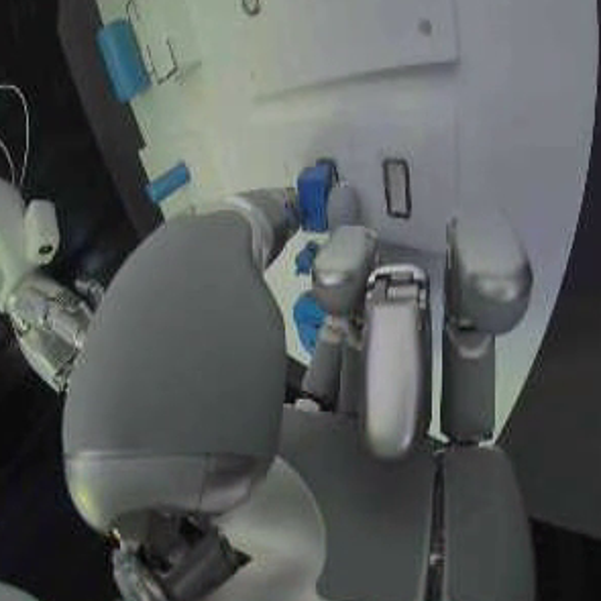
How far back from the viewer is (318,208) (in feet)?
0.42

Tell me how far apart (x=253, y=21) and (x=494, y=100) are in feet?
0.37

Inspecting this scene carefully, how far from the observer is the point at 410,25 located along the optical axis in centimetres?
7.2

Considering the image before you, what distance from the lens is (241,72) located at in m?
0.13

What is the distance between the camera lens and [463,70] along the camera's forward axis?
7.5cm

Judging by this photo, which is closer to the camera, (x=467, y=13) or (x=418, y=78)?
(x=467, y=13)

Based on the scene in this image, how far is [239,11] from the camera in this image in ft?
0.35

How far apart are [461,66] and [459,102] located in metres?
0.01

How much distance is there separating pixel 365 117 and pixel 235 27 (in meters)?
0.08

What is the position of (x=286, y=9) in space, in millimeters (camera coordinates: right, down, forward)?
(-5, -101, 93)

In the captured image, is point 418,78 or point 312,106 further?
point 312,106

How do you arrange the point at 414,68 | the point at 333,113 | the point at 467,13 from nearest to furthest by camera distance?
the point at 467,13 < the point at 414,68 < the point at 333,113

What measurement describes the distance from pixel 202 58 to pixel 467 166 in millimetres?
161

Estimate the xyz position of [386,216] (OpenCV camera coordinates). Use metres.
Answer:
(0.041, -0.031, 0.126)

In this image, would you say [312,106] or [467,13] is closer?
[467,13]

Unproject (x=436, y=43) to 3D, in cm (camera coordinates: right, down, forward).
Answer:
(4.9, -6.9, 7.1)

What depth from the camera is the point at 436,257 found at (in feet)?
0.40

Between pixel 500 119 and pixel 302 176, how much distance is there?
87 mm

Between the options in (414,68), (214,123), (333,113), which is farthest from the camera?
(214,123)

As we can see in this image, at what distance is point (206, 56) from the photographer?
138 mm

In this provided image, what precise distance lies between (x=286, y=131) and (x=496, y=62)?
0.344 feet

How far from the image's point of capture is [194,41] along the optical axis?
134mm

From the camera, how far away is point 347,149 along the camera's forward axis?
4.73 inches
